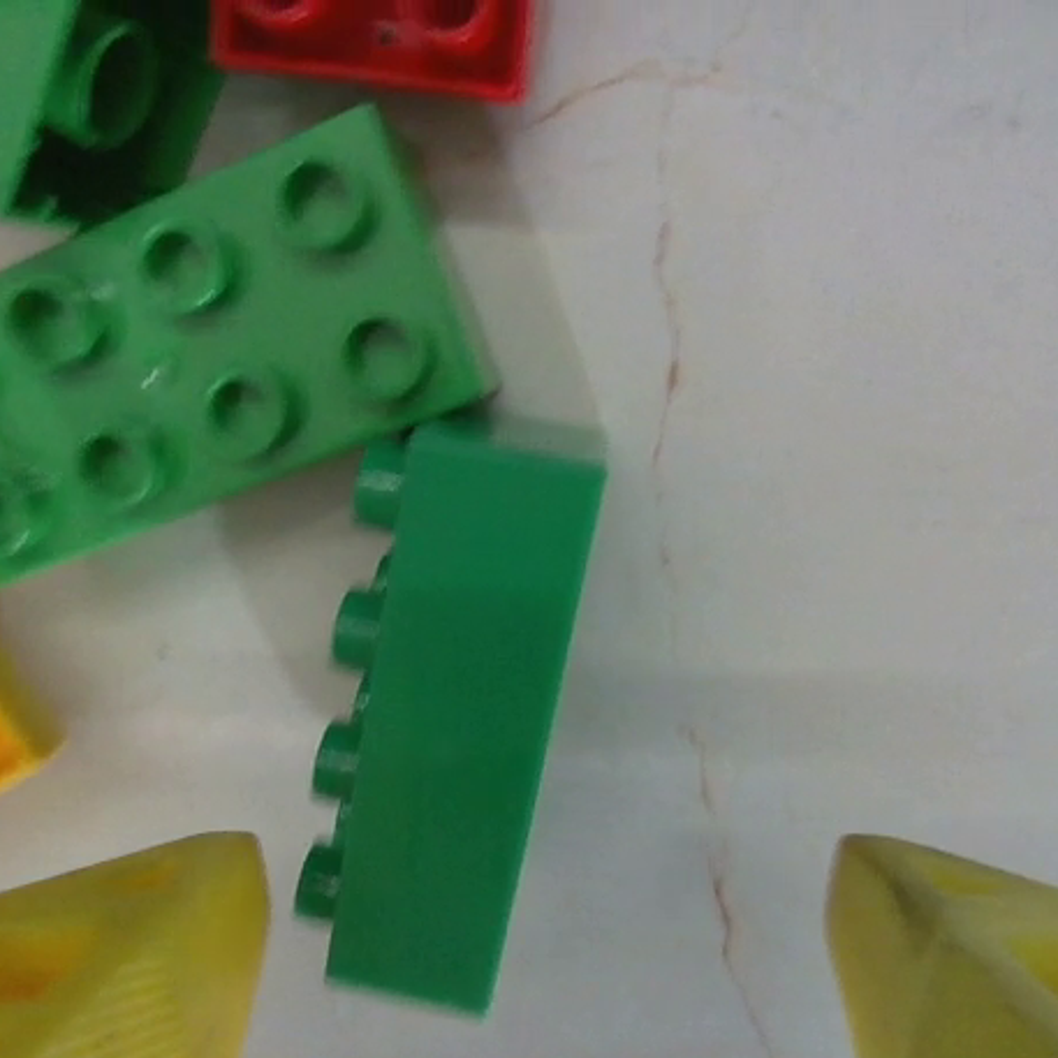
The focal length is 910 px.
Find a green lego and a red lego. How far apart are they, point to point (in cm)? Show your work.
Green lego: pixel (459, 630), depth ≈ 8.9 cm
Red lego: pixel (459, 47), depth ≈ 8.6 cm
Difference in the image plane ≈ 5.6 cm
Depth difference = 8.9 - 8.6 = 0.3 cm
Total distance = √(difference in the image plane² + depth difference²) = √(5.6² + 0.3²) = 5.6 cm
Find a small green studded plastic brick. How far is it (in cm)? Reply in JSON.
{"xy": [47, 109], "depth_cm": 8.3}
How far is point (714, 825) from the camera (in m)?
0.13
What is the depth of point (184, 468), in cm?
10.0
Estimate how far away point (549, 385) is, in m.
0.11
